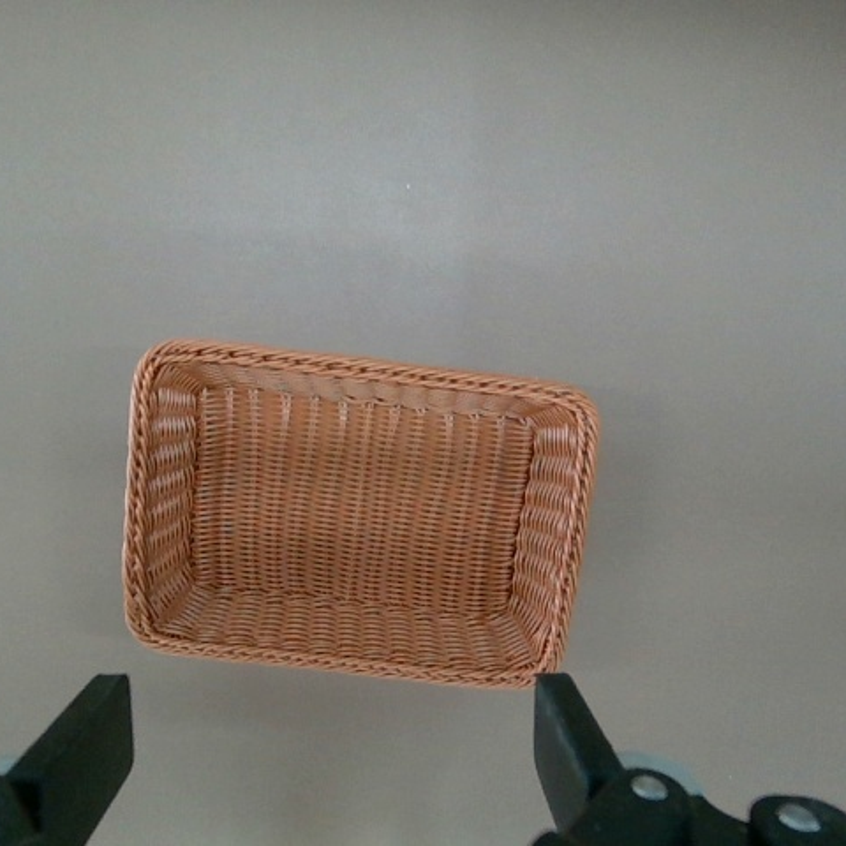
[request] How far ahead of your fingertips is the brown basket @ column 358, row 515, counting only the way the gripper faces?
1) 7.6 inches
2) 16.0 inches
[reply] 2
